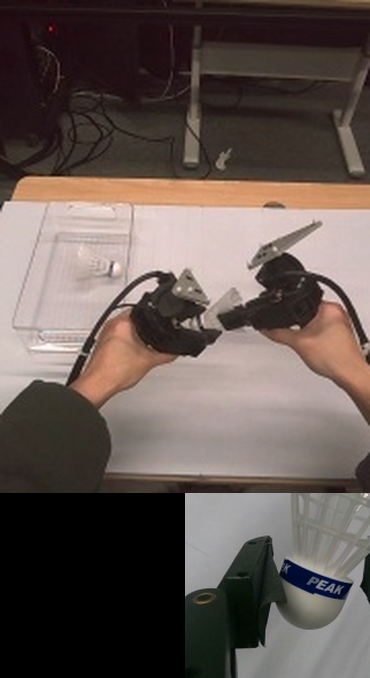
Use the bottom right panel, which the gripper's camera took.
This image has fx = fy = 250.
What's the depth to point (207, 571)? 199 millimetres
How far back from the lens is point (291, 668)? 170 millimetres
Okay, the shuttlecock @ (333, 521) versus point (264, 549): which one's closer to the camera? the shuttlecock @ (333, 521)
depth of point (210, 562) 201 millimetres
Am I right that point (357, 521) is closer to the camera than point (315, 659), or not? yes
